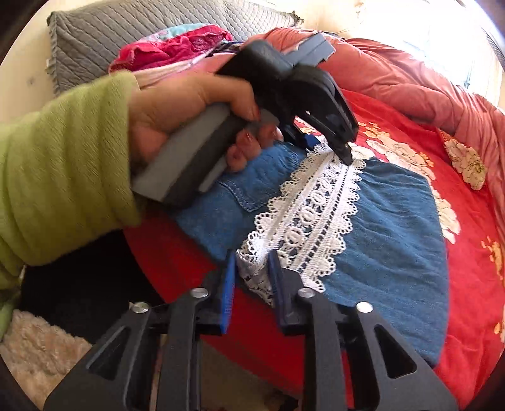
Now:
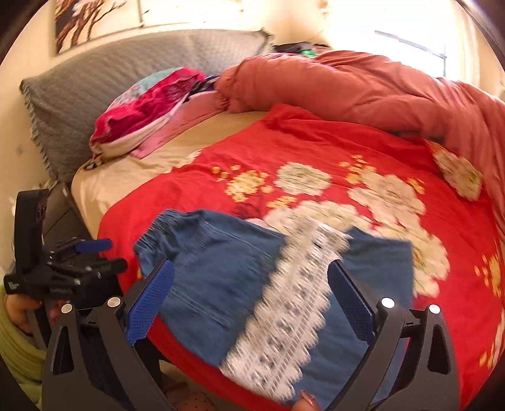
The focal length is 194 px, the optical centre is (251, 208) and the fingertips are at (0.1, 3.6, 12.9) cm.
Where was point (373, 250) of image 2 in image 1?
[392, 174]
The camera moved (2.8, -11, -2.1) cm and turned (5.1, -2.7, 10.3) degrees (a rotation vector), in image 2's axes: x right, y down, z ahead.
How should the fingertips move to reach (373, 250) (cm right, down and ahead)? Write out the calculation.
In image 1: (392, 174)
Lens distortion: too large to triangulate
Depth by eye: about 20.5 cm
Right of the camera: about 15.5 cm
Down from the camera: about 5.3 cm
Offset = (right, down, depth) - fingertips = (15.5, 5.3, 20.5) - (0.1, 3.6, 12.9) = (15.4, 1.7, 7.6) cm
Between the fingers? no
